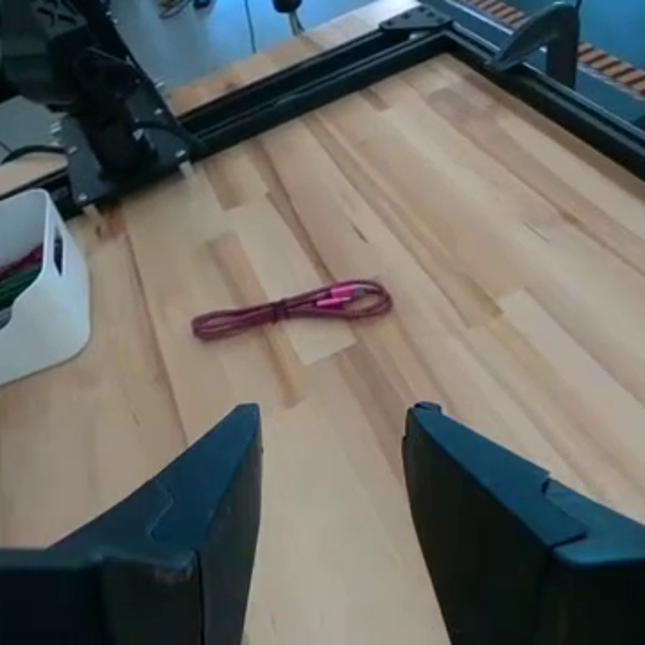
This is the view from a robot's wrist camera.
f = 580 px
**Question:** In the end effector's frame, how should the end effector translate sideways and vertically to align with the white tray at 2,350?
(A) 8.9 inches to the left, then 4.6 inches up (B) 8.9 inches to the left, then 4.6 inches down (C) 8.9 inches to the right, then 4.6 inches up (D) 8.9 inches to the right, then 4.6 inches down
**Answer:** (B) 8.9 inches to the left, then 4.6 inches down

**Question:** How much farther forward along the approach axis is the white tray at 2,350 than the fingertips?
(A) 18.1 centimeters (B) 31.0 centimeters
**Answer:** (B) 31.0 centimeters

